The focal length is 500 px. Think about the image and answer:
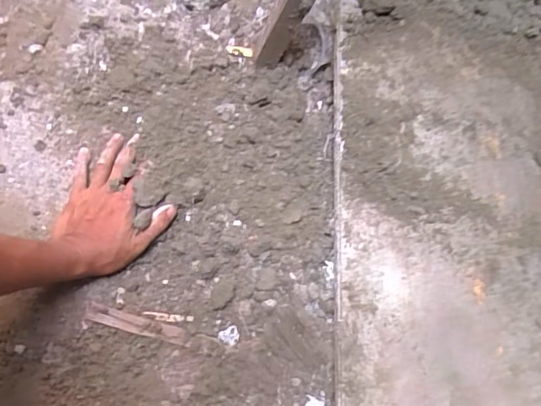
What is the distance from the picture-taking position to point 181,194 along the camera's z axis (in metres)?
0.612

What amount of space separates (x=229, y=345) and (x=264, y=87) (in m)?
0.352

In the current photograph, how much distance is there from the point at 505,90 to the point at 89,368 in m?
0.624

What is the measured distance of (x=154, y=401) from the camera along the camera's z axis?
54.7 centimetres

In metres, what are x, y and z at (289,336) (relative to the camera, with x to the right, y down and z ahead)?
(0.022, 0.152, 0.569)

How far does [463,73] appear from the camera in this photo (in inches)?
26.48

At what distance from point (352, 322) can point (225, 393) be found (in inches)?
6.38

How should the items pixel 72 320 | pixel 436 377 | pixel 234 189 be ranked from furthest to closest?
1. pixel 234 189
2. pixel 72 320
3. pixel 436 377

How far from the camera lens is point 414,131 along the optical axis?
24.79 inches

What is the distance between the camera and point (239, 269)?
0.601m

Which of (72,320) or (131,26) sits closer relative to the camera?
(72,320)

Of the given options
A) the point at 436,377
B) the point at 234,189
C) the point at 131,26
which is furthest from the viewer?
the point at 131,26

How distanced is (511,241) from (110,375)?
0.482 metres

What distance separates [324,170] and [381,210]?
108mm

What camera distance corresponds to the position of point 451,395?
512 millimetres

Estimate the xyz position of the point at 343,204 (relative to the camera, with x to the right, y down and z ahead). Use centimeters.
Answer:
(8.7, 0.2, 59.0)

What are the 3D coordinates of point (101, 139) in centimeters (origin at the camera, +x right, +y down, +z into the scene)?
(-22.0, -8.3, 64.3)

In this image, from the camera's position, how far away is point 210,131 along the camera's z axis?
2.190 ft

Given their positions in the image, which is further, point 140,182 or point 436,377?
point 140,182

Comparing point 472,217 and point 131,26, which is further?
point 131,26

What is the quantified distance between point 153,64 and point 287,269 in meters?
0.353

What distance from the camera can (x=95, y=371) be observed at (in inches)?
21.63

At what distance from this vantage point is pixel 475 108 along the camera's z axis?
2.136ft
